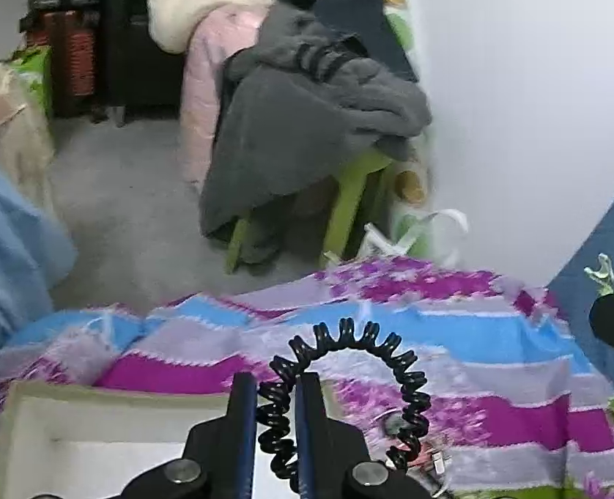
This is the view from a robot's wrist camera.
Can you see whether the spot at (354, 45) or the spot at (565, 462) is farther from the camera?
the spot at (354, 45)
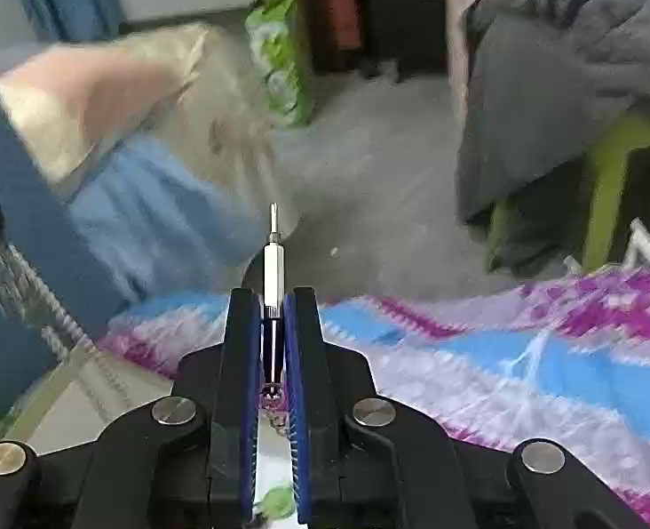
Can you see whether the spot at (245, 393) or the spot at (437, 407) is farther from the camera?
the spot at (437, 407)
